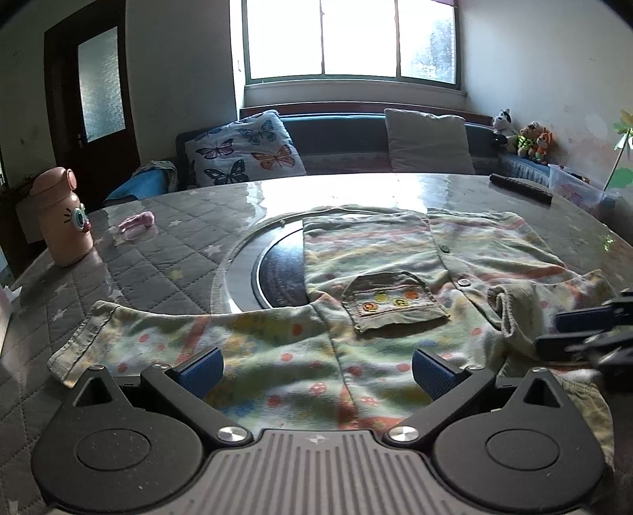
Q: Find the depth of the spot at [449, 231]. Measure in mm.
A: 353
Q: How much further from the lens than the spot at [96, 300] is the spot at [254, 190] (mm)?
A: 257
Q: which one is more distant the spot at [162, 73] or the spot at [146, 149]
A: spot at [146, 149]
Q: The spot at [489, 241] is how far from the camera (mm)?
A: 329
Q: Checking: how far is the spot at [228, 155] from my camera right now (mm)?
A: 1453
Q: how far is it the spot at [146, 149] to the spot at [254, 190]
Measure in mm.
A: 1773
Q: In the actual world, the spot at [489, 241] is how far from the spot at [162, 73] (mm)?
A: 2135
